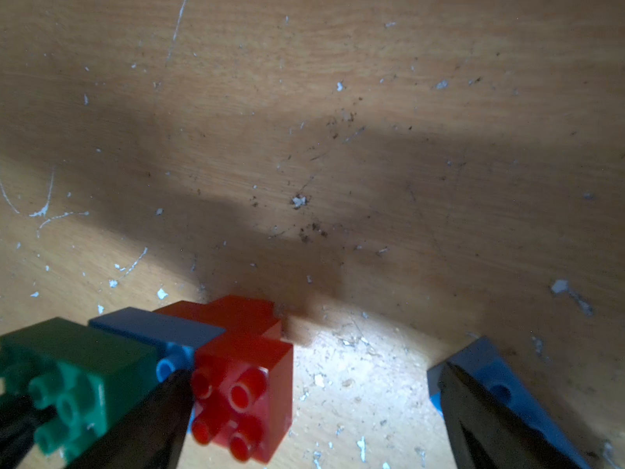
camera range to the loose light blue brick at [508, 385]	9 centimetres
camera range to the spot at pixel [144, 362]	9 centimetres
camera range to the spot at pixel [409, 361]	12 centimetres
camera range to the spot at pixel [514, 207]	11 centimetres
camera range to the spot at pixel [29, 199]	22 centimetres
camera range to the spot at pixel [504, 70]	11 centimetres
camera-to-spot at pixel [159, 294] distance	18 centimetres
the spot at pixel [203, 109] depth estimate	16 centimetres
